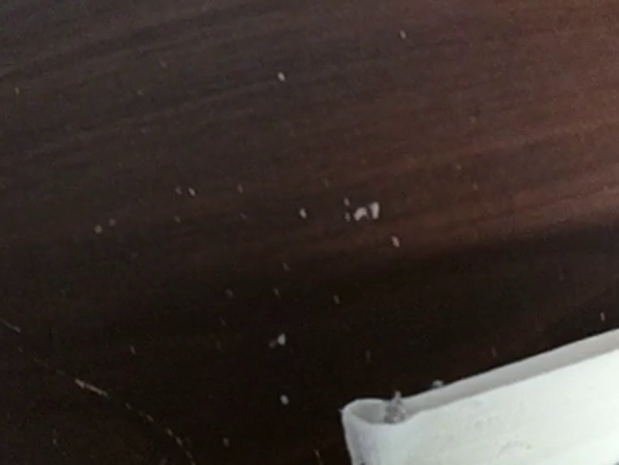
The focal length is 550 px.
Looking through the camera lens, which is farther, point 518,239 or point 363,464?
point 518,239

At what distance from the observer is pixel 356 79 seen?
0.194m

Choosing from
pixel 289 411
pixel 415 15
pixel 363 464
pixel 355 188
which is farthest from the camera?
pixel 415 15

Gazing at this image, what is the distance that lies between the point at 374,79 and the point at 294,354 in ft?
0.335

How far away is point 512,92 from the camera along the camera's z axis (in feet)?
0.642

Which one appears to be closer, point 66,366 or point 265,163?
point 66,366

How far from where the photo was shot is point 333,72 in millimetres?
195

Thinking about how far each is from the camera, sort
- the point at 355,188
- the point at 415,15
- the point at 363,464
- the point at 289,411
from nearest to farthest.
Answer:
1. the point at 363,464
2. the point at 289,411
3. the point at 355,188
4. the point at 415,15

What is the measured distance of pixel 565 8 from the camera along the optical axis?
0.692 feet

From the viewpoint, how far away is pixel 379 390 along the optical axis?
162 millimetres

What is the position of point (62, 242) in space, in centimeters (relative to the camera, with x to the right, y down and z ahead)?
(-8.3, 0.4, 17.2)

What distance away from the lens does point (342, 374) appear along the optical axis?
0.536 feet

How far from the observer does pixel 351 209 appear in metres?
0.179

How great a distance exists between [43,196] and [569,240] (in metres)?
0.185

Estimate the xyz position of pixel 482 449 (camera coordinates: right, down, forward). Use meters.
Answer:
(0.040, 0.052, 0.119)

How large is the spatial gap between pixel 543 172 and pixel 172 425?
0.502 ft

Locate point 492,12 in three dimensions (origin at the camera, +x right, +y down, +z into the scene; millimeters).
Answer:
(75, -92, 207)

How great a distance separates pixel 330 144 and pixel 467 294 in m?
0.068

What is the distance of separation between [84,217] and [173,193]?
0.032 metres

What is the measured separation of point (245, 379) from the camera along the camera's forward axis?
16.2 cm

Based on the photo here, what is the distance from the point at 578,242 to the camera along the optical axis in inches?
7.02

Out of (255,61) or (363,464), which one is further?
(255,61)

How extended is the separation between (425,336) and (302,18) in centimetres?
12.7
